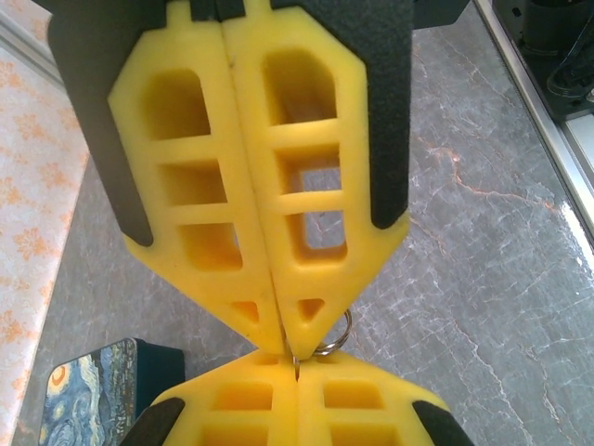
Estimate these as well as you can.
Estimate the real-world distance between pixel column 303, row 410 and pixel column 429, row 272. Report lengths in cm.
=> ~30.9 cm
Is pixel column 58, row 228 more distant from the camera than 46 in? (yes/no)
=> no
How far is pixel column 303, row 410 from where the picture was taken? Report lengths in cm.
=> ~6.1 cm
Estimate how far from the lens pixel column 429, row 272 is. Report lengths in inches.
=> ~13.5 in
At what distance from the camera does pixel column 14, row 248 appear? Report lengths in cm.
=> ~58.9 cm
